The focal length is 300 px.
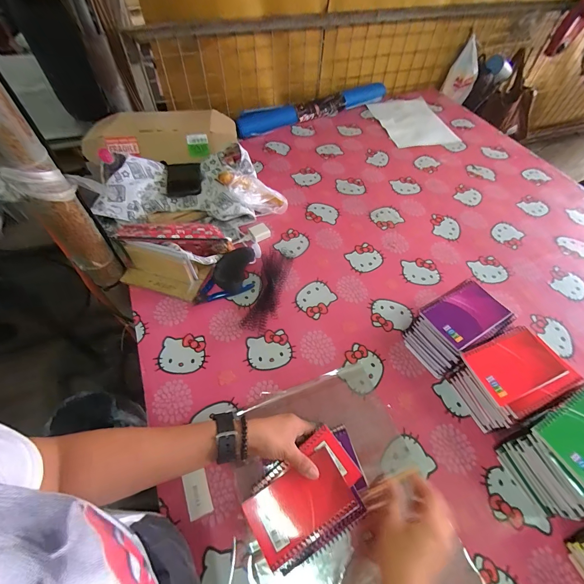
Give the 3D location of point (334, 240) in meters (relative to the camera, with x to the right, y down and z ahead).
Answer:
(0.099, -0.121, 0.698)

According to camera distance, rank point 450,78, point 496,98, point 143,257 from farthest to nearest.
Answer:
1. point 496,98
2. point 450,78
3. point 143,257

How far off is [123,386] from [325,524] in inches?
48.53

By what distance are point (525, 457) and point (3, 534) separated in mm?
553

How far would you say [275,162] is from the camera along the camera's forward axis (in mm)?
884

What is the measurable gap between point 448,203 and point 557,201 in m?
0.31

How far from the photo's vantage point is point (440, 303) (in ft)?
1.60

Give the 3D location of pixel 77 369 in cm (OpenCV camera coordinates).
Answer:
(-90.0, 32.8, 124.8)

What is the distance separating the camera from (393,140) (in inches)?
37.57

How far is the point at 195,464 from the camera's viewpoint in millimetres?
368

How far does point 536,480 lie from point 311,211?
64.0 centimetres

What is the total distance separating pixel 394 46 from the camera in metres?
1.02

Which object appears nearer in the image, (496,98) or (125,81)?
(125,81)

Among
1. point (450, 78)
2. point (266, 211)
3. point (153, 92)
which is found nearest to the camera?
point (266, 211)

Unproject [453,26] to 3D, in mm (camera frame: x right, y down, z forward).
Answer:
(563, -925, 1034)

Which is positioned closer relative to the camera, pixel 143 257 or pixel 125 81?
pixel 143 257

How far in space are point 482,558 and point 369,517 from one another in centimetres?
14.6

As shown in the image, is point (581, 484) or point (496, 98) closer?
point (581, 484)

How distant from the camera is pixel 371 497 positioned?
415 millimetres

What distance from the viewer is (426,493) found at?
33.7cm

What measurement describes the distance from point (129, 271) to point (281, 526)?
20.63 inches

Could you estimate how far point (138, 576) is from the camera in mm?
225

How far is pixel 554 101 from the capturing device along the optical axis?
1.54m
